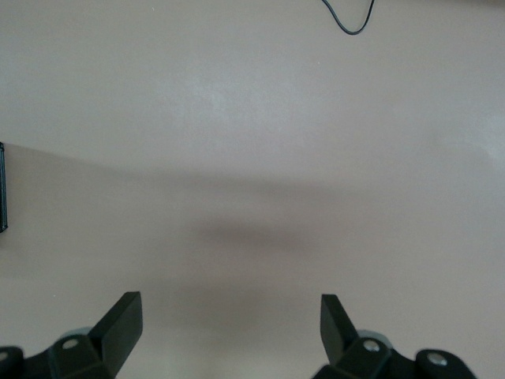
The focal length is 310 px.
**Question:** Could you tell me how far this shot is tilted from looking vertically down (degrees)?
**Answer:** 10

